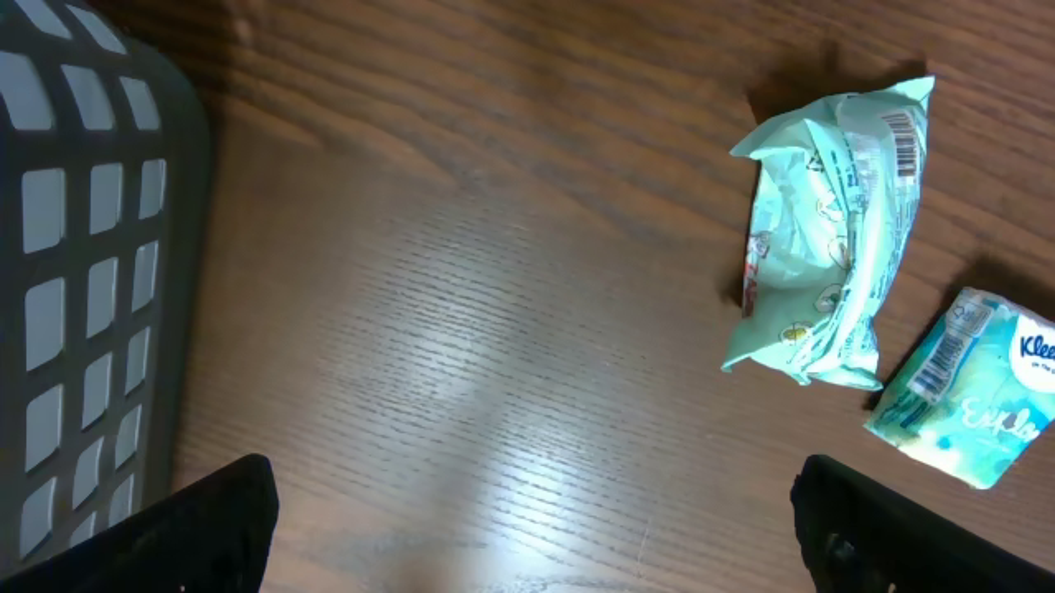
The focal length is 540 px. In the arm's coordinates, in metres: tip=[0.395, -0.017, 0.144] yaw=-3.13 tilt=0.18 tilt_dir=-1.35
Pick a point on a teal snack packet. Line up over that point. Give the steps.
Teal snack packet: pixel (841, 150)
Spot straight below the gripper: (542, 279)
Error right in the image ≈ 0.102 m
Error up in the image ≈ 0.060 m
Image right, in the arm's axes = (cos(yaw), sin(yaw)) = (cos(-3.13), sin(-3.13)) = (-1.000, -0.012)
Image up, in the arm's axes = (-sin(yaw), cos(yaw)) = (0.012, -1.000)
Move = error right * image right + error up * image up = 0.102 * (-1.000, -0.012) + 0.060 * (0.012, -1.000) = (-0.101, -0.061) m
Goal = tip + move = (0.395, -0.017) + (-0.101, -0.061) = (0.294, -0.078) m
Distance to move = sqrt((-0.101)^2 + (-0.061)^2) = 0.118 m
Lined up before moving (within 0.02 m)? 0.118 >= 0.02, so no
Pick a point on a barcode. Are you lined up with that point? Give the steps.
Barcode: pixel (899, 122)
Spot straight below the gripper: (542, 279)
Error right in the image ≈ 0.127 m
Error up in the image ≈ 0.070 m
Image right, in the arm's axes = (cos(yaw), sin(yaw)) = (cos(-3.13), sin(-3.13)) = (-1.000, -0.012)
Image up, in the arm's axes = (-sin(yaw), cos(yaw)) = (0.012, -1.000)
Move = error right * image right + error up * image up = 0.127 * (-1.000, -0.012) + 0.070 * (0.012, -1.000) = (-0.126, -0.072) m
Goal = tip + move = (0.395, -0.017) + (-0.126, -0.072) = (0.269, -0.089) m
Distance to move = sqrt((-0.126)^2 + (-0.072)^2) = 0.145 m
Lined up (within 0.02 m)? 0.145 >= 0.02, so no
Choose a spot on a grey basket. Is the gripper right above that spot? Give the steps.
Grey basket: pixel (104, 134)
Spot straight below the gripper: (542, 279)
Error right in the image ≈ -0.131 m
Error up in the image ≈ 0.061 m
Image right, in the arm's axes = (cos(yaw), sin(yaw)) = (cos(-3.13), sin(-3.13)) = (-1.000, -0.012)
Image up, in the arm's axes = (-sin(yaw), cos(yaw)) = (0.012, -1.000)
Move = error right * image right + error up * image up = -0.131 * (-1.000, -0.012) + 0.061 * (0.012, -1.000) = (0.132, -0.059) m
Goal = tip + move = (0.395, -0.017) + (0.132, -0.059) = (0.527, -0.076) m
Distance to move = sqrt(0.132^2 + (-0.059)^2) = 0.145 m
Lined up (within 0.02 m)? 0.145 >= 0.02, so no
